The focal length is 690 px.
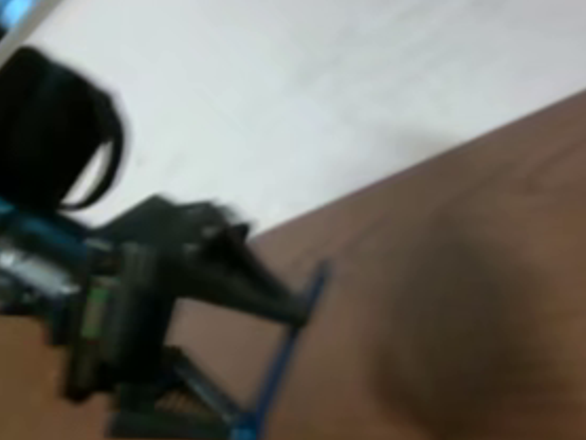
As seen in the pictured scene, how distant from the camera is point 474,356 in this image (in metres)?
0.440

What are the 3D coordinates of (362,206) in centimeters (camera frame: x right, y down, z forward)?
(7.1, -1.3, 69.0)

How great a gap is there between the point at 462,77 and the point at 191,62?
281 mm

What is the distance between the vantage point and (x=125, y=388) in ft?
1.105

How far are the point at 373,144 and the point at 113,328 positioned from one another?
1.488ft

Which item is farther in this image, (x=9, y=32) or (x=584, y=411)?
(x=9, y=32)

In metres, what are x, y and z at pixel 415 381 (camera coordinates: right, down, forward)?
(0.084, 0.111, 0.462)

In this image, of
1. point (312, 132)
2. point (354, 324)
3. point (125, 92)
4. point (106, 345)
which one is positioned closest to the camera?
point (106, 345)

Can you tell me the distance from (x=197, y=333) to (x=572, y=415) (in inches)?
18.34

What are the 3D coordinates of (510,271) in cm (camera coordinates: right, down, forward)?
(15.2, 3.6, 47.3)

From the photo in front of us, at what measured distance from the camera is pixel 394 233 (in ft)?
2.012

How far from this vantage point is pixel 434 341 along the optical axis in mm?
478

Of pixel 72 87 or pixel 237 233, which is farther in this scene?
pixel 72 87

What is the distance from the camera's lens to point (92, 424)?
77.6 cm

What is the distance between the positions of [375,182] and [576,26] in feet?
0.793

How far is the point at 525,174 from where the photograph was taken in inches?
21.25

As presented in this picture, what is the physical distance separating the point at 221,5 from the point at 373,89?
6.52 inches

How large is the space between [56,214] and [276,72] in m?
0.395

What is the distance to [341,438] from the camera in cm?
47.4

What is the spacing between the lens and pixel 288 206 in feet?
2.699

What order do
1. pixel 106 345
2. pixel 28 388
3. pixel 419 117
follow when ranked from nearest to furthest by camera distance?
pixel 106 345 < pixel 419 117 < pixel 28 388

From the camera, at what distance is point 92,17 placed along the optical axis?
732 millimetres

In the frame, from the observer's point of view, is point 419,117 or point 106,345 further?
point 419,117
